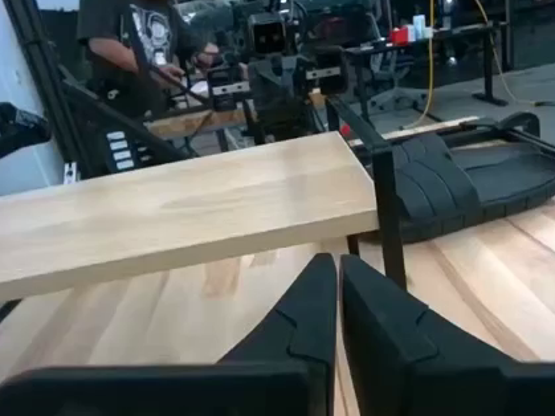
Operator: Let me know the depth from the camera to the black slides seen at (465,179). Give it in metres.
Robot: 0.472
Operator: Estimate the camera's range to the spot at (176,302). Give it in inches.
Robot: 18.6
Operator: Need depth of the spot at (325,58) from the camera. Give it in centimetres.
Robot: 56.2
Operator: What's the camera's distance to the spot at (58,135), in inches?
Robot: 28.8
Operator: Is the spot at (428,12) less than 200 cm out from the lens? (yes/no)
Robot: no
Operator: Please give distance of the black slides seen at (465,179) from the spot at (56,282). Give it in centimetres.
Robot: 41.2
